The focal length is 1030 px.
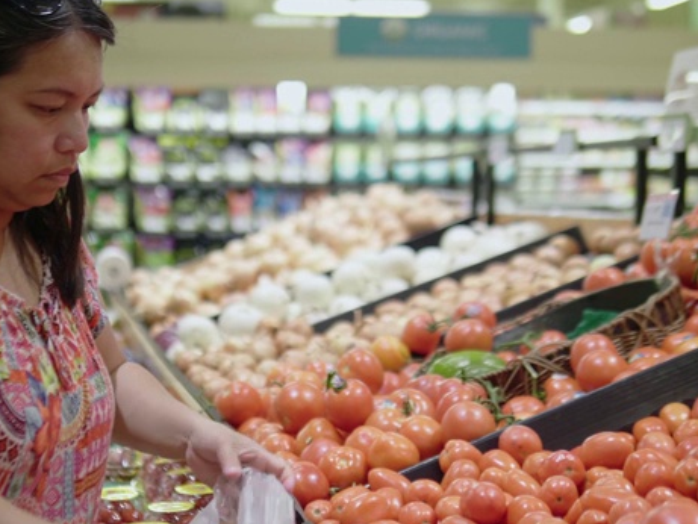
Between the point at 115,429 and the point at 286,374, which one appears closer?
the point at 115,429

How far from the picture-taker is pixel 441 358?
2900 millimetres

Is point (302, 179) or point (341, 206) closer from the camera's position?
point (341, 206)

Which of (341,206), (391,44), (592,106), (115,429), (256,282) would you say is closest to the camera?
(115,429)

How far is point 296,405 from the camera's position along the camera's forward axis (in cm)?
247

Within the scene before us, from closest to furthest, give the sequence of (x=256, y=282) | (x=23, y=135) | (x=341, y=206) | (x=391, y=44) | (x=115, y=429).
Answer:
(x=23, y=135), (x=115, y=429), (x=256, y=282), (x=341, y=206), (x=391, y=44)

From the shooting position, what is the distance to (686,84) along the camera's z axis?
12.4ft

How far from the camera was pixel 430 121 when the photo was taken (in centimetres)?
1028

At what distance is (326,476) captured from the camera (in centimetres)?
212

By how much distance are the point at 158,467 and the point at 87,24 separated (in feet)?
4.31

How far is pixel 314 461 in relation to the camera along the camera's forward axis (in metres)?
2.20

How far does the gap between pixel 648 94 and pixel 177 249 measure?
5494 millimetres

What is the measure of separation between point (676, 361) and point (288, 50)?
7.69 meters

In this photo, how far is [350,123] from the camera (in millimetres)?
10173

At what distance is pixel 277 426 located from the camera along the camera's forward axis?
100 inches

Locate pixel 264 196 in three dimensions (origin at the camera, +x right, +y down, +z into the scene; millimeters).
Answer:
(-824, -639, 9952)

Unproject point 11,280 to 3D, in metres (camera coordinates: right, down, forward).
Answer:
(-0.47, 0.03, 1.43)

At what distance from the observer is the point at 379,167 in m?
10.1

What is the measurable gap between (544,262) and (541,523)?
2.72 m

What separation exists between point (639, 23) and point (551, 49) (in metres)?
3.11

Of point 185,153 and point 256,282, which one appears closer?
point 256,282

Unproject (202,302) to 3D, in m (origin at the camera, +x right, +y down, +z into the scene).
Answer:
(-0.70, 0.19, 4.91)

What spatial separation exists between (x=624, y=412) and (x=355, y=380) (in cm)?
62
